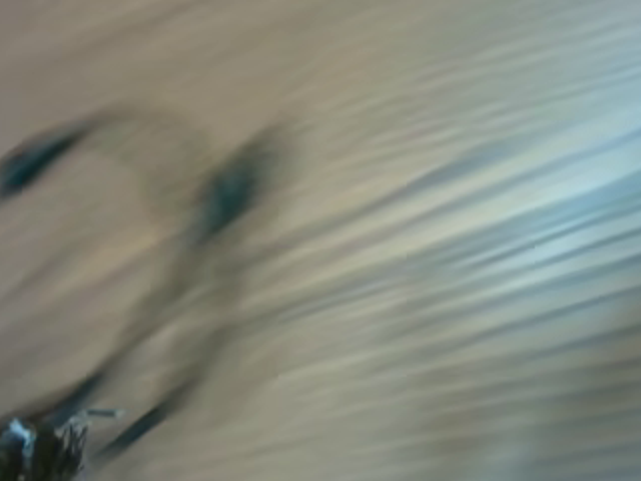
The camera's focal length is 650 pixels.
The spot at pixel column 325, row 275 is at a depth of 229 mm.
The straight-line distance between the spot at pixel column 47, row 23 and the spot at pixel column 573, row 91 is 236 mm.
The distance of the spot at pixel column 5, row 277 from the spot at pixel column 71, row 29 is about 114 mm.
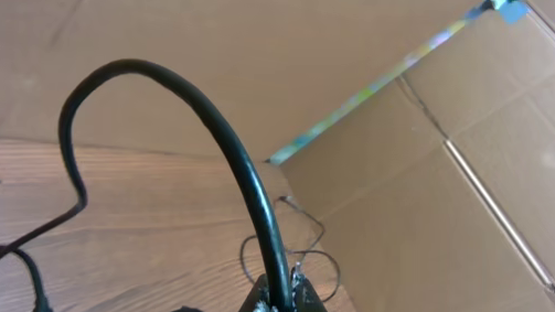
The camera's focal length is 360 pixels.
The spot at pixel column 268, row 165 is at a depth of 1070 mm.
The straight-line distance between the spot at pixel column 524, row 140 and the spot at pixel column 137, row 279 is 827 mm.
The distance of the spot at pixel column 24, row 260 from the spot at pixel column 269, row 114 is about 528 mm.
